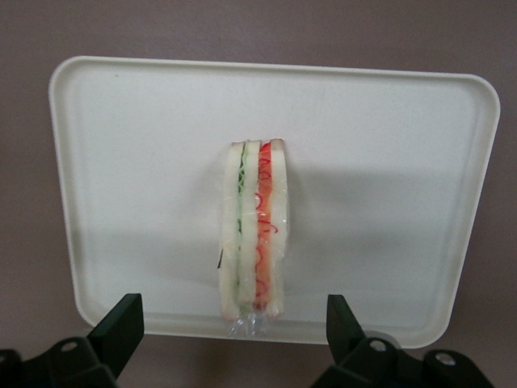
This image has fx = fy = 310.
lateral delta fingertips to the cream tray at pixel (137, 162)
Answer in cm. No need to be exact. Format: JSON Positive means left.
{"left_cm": 10}

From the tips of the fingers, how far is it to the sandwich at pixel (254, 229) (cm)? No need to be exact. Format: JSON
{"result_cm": 6}

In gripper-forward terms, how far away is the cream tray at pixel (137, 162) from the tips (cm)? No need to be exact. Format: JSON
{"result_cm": 14}

